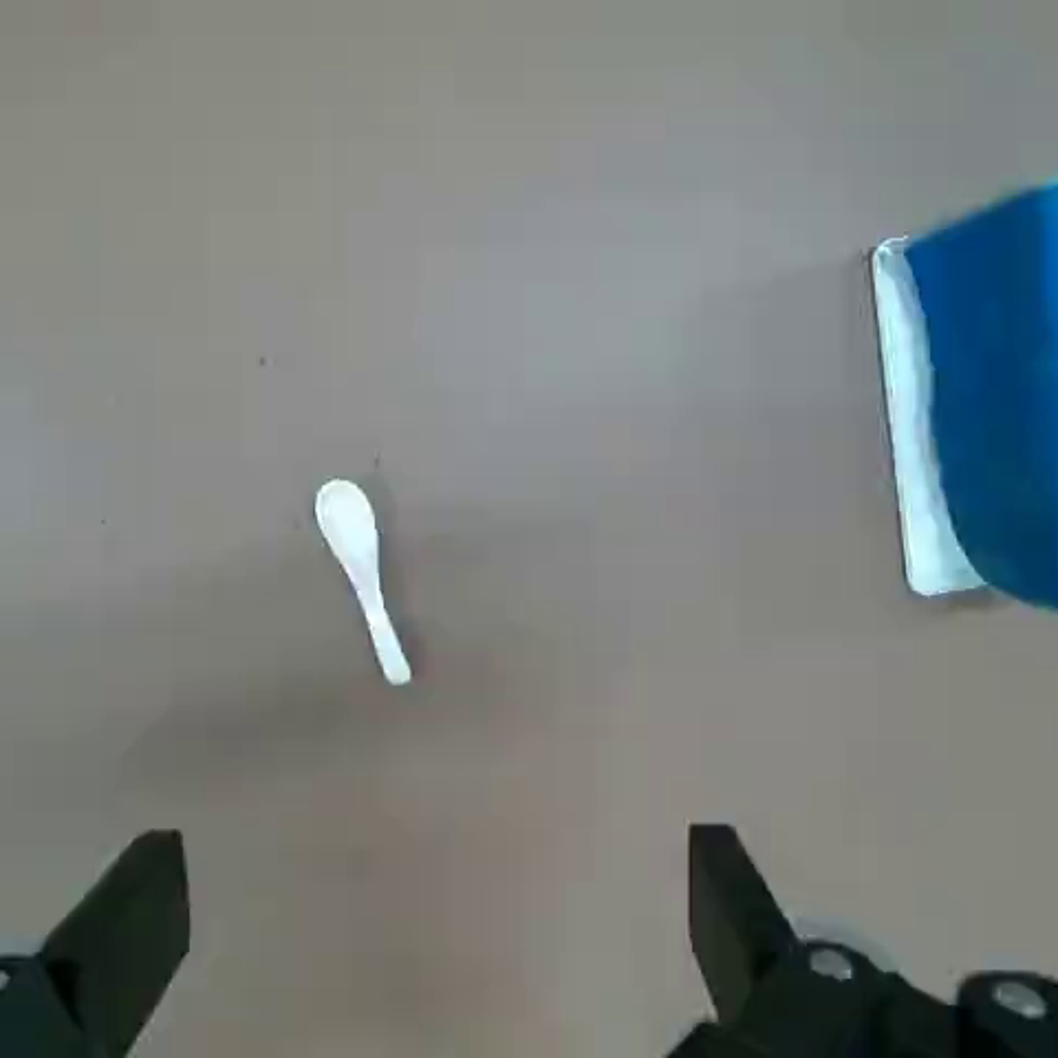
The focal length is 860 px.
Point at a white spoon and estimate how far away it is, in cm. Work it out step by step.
Location: (344, 516)
Edges: (331, 481), (409, 677)
Size in pixels = sqrt((409 - 331)^2 + (677 - 481)^2) = 211 px
Physical size: about 14.4 cm
Depth = focal length * physical size / size in pixels = 860 * 14.4 / 211 = 58.7 cm
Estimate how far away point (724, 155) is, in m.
0.547
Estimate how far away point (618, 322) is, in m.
0.562
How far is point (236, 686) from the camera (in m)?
0.596
